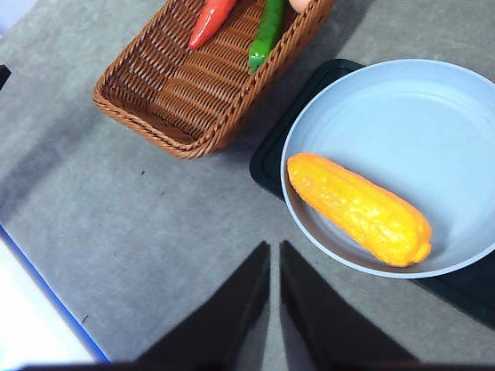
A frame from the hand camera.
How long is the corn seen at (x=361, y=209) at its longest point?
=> 5.4 in
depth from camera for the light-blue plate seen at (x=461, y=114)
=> 13.8 in
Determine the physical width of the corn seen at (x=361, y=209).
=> 1.7 in
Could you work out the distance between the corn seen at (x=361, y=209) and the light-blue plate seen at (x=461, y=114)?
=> 5.3 in
